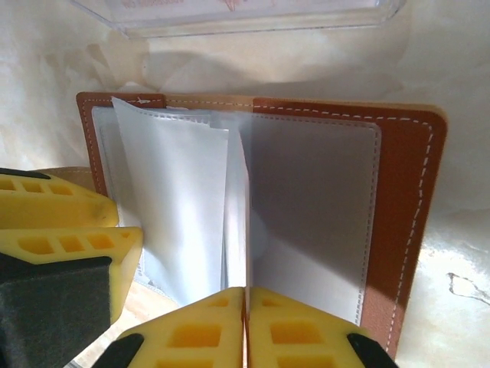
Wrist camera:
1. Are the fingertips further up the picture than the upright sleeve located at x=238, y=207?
no
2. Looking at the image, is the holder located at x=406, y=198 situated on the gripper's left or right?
right
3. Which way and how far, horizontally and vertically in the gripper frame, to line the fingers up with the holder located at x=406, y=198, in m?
right: 0.05m and up: 0.03m
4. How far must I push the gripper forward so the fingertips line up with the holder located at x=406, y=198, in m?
0.01m
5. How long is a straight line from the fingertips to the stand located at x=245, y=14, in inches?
4in
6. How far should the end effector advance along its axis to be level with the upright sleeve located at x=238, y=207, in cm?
3cm
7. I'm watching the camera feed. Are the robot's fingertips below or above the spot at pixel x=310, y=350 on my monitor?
above
